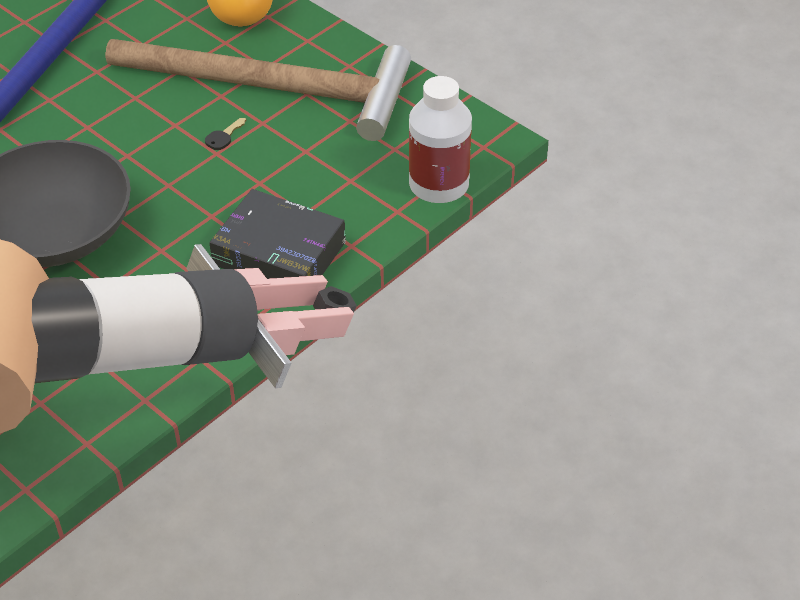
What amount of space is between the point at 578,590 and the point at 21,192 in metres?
1.129

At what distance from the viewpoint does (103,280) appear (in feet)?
3.042

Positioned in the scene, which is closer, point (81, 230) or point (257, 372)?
point (257, 372)

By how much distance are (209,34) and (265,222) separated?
30.6cm

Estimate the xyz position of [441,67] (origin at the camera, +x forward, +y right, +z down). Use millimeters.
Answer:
(2894, 83, -463)

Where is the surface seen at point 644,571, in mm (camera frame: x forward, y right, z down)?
(2115, 356, 395)

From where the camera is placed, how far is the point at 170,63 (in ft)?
4.557

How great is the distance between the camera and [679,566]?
2.121 metres

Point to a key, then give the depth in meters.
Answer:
[224, 136], 1.342 meters

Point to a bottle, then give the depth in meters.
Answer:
[439,142], 1.233 meters

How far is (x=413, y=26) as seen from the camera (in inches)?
117.46

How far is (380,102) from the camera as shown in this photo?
133.8 cm

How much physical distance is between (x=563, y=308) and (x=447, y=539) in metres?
0.503

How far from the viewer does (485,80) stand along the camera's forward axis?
2.866 metres

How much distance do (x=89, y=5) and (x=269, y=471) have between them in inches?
38.27

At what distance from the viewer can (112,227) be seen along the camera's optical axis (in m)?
1.211

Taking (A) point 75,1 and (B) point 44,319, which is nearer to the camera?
(B) point 44,319

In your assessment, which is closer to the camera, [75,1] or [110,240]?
[110,240]

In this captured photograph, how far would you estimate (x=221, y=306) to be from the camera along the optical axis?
95.9cm
